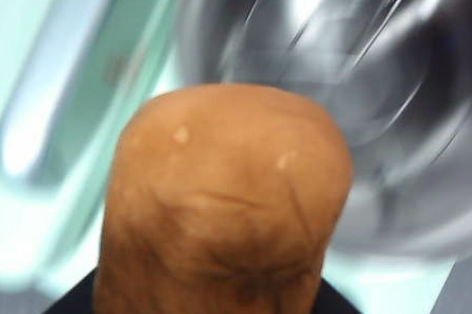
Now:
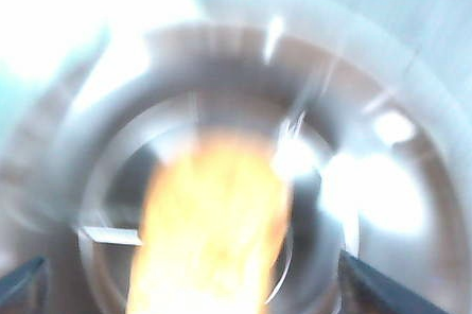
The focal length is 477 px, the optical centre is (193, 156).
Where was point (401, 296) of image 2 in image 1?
on the gripper
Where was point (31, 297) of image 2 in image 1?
on the gripper
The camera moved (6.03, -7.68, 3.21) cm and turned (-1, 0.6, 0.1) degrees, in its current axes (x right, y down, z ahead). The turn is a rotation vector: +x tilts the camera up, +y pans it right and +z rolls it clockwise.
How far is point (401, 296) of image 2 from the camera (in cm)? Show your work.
In image 1: it moves with the camera, so can't triangulate
Depth by eye ≈ 9.7 cm
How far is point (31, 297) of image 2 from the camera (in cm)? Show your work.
In image 1: it moves with the camera, so can't triangulate
Depth by eye ≈ 10.9 cm
